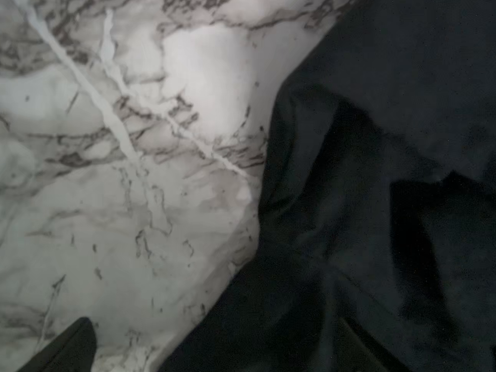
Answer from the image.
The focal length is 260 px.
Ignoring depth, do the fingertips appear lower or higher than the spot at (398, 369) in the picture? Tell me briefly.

In the picture, the fingertips appear higher than the spot at (398, 369).

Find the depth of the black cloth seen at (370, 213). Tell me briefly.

It's about 0.107 m away.

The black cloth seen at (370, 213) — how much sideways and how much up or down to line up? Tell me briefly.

Correction is 0.066 m right and 0.029 m up.

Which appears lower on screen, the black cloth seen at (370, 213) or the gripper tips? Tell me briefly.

In the picture, the gripper tips appear lower than the black cloth seen at (370, 213).

